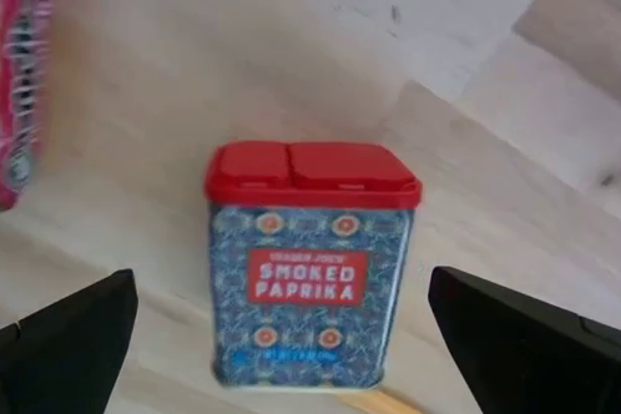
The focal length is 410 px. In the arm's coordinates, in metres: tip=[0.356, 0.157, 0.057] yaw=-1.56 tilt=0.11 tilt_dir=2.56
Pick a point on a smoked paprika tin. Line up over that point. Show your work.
Smoked paprika tin: at (311, 261)
Where the gripper would land: (294, 256)
Gap right in the image ≈ 0.005 m
Gap up in the image ≈ -0.002 m
Image right, in the arm's axes = (cos(yaw), sin(yaw)) = (cos(-1.56), sin(-1.56)) = (0.011, -1.000)
Image up, in the arm's axes = (-sin(yaw), cos(yaw)) = (1.000, 0.011)
Move = gap right × image right + gap up × image up = 0.005 × (0.011, -1.000) + (-0.002) × (1.000, 0.011) = (-0.002, -0.005) m
Target = tip + move = (0.356, 0.157) + (-0.002, -0.005) = (0.354, 0.152) m
Length of the move = √((-0.002)² + (-0.005)²) = 0.005 m
Lined up to begin with (within 0.02 m)? 0.005 < 0.02, so yes
